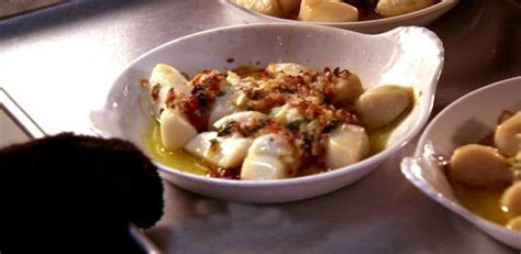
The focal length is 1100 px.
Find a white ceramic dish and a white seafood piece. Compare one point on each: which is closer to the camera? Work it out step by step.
White ceramic dish: at (266, 50), depth ≈ 72.9 cm
White seafood piece: at (219, 148), depth ≈ 63.2 cm
Compare the depths: 63.2 < 72.9
Closer: white seafood piece
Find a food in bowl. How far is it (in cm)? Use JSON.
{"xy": [269, 120], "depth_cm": 63.9}
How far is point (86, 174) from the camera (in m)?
0.552
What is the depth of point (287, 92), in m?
0.665
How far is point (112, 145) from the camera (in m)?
0.563
